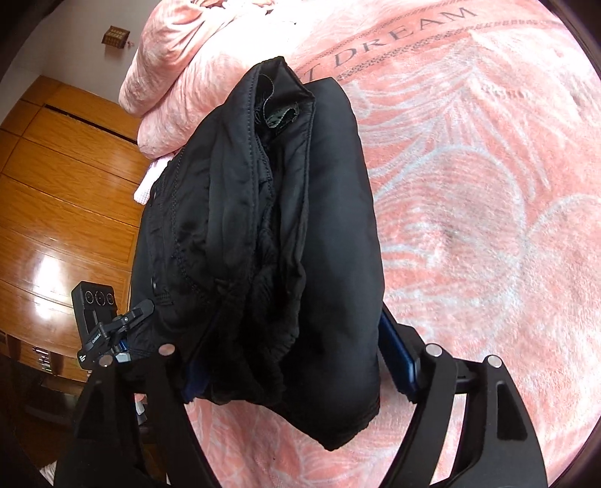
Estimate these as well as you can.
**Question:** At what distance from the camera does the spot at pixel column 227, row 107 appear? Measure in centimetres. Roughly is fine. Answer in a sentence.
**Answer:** From the lens, the spot at pixel column 227, row 107 is about 8 centimetres away.

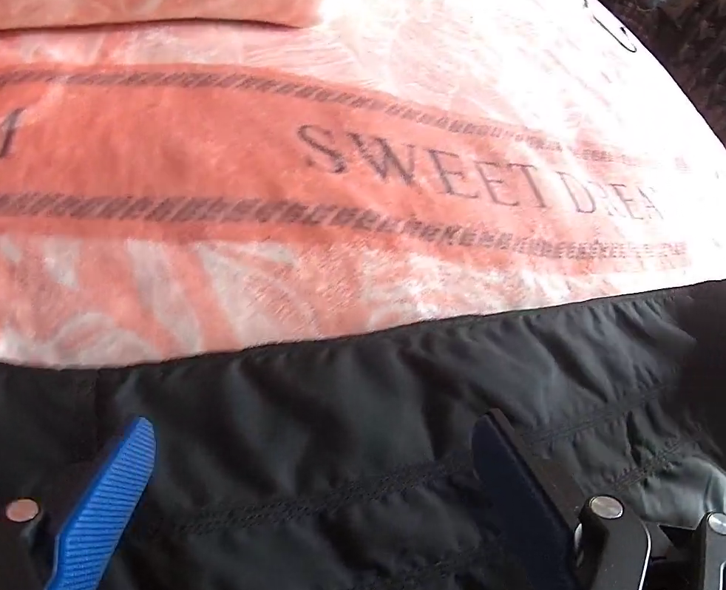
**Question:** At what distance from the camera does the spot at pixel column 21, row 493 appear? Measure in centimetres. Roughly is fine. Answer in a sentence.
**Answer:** From the lens, the spot at pixel column 21, row 493 is about 12 centimetres away.

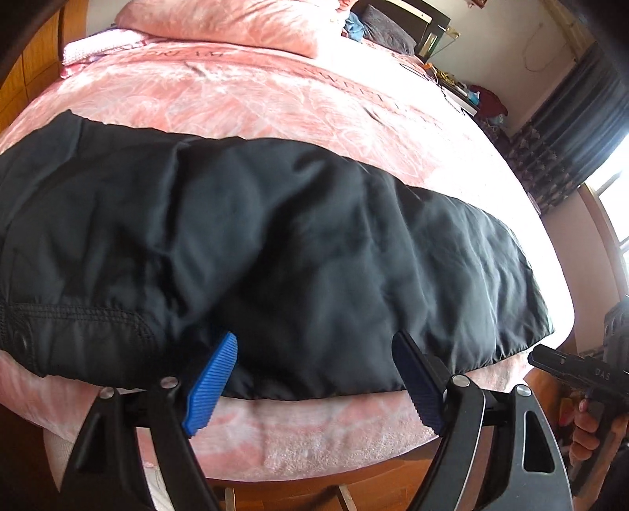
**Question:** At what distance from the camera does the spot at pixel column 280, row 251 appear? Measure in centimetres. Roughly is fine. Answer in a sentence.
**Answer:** From the lens, the spot at pixel column 280, row 251 is about 14 centimetres away.

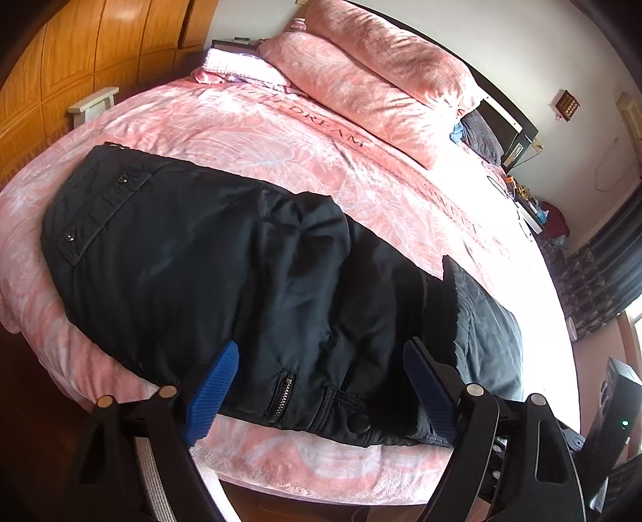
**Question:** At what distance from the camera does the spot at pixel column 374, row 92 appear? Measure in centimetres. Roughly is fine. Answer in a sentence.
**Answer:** From the lens, the spot at pixel column 374, row 92 is about 52 centimetres away.

